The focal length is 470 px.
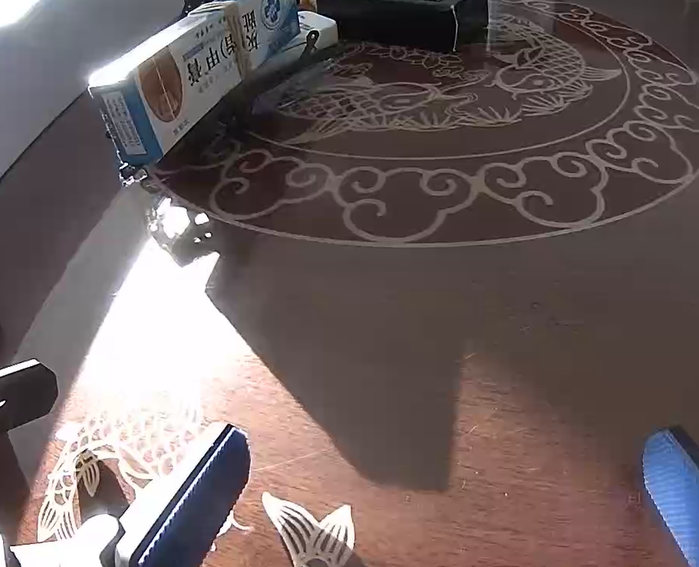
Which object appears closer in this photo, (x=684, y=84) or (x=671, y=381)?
(x=671, y=381)

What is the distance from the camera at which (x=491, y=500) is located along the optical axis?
0.356 feet

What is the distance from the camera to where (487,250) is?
0.525 feet

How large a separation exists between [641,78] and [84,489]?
340mm

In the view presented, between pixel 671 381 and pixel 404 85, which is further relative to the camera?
pixel 404 85

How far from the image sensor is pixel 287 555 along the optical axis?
4.28 inches

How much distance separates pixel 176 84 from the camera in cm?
17.9

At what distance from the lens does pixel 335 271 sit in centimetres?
16.5

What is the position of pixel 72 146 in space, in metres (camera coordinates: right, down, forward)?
(-0.194, -0.091, 0.275)

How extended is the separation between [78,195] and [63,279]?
66mm

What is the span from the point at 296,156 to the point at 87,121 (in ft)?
0.653

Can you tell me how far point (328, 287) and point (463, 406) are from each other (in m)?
0.061

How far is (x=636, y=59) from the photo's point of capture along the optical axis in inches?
9.61

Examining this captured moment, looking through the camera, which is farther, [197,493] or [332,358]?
[332,358]

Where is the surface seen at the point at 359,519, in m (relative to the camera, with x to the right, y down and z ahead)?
(0.000, 0.061, 0.112)

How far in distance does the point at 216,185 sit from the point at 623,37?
0.968 feet

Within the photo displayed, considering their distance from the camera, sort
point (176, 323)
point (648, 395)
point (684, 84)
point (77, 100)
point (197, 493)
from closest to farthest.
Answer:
point (197, 493)
point (648, 395)
point (176, 323)
point (684, 84)
point (77, 100)

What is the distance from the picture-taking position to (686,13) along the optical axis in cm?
30.8

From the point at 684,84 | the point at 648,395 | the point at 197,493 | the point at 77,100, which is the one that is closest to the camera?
the point at 197,493

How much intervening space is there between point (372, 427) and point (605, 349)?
74 mm

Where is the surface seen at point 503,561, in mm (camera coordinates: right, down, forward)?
(35, 69, 98)

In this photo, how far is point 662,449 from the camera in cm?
9.0

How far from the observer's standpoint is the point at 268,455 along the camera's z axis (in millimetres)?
127
